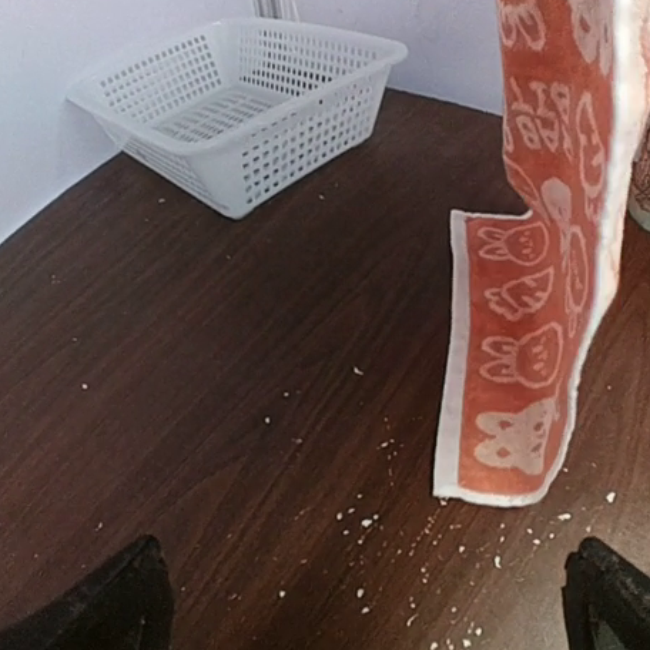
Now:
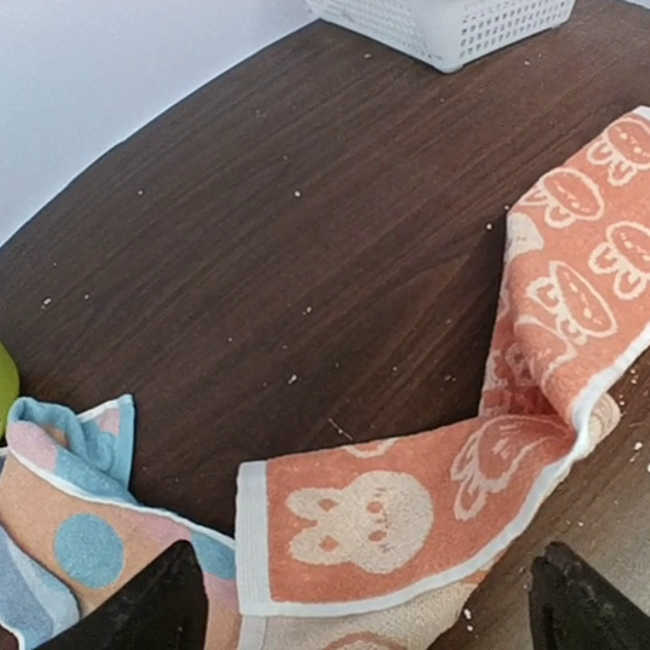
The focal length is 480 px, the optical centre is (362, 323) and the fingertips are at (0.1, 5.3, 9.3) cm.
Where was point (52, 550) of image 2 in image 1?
out of view
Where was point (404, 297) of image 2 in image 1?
[185, 510]
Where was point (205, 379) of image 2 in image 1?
[21, 597]
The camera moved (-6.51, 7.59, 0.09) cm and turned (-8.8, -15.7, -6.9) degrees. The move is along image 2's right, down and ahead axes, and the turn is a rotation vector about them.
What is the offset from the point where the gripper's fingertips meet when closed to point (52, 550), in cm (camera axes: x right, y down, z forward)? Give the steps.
Match in image 1: out of view, so can't triangulate
Depth by eye ≈ 22.0 cm
Right of the camera ≈ -18.3 cm
Down from the camera ≈ 13.3 cm
Offset = (right, down, depth) - fingertips = (-18.3, 13.3, 22.0) - (0.1, 5.3, 9.3) = (-18.4, 8.0, 12.7) cm
Between the fingers? no
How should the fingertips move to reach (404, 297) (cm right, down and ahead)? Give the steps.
Match in image 1: (185, 510)
Lens distortion: too large to triangulate
Depth by eye ≈ 29.2 cm
Right of the camera = (x - centre x) * depth / focal length = (404 - 362) * 29.2 / 480 = 2.6 cm
Down from the camera = (y - centre y) * depth / focal length = (297 - 323) * 29.2 / 480 = -1.6 cm
Offset = (right, down, depth) - fingertips = (2.6, -1.6, 29.2) - (0.1, 5.3, 9.3) = (2.5, -6.9, 19.9) cm
Between the fingers? no
